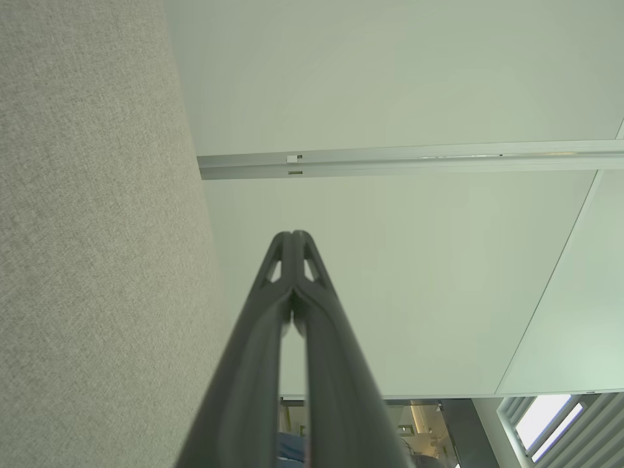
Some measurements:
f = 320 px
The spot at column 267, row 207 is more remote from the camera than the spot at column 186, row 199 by 46.9 centimetres.
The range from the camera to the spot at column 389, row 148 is 75.2 centimetres.
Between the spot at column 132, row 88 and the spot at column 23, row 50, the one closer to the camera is the spot at column 23, row 50.
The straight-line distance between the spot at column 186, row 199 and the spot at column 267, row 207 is 47.1 centimetres.
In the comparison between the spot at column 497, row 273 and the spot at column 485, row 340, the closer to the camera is the spot at column 497, row 273.
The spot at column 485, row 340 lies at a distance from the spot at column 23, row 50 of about 133.4 centimetres.
